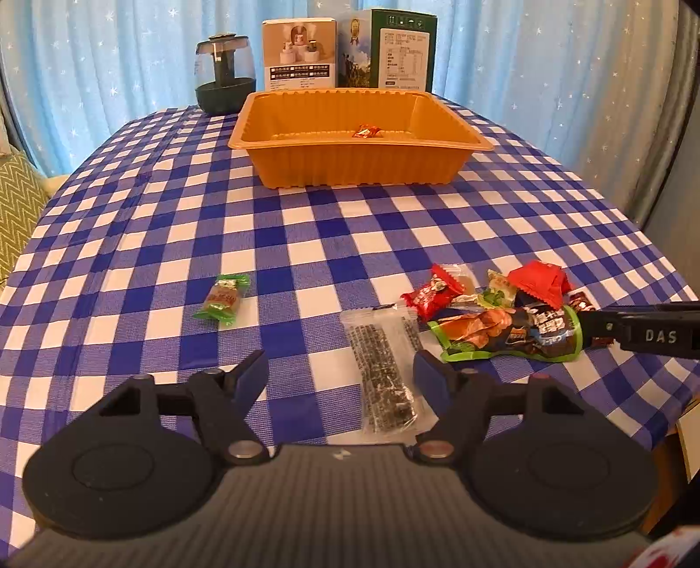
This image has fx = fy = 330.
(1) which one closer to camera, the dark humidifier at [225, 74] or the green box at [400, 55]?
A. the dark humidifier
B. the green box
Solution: B. the green box
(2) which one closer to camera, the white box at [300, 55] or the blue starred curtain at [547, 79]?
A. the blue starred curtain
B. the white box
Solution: B. the white box
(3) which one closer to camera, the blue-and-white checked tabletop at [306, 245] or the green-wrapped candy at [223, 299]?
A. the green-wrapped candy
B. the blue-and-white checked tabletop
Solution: A. the green-wrapped candy
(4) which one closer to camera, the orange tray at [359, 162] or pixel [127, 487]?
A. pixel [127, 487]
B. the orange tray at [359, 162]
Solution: A. pixel [127, 487]
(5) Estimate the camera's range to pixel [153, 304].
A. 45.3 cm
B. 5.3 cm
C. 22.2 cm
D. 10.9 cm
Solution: C. 22.2 cm
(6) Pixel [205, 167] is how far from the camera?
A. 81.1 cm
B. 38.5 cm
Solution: B. 38.5 cm
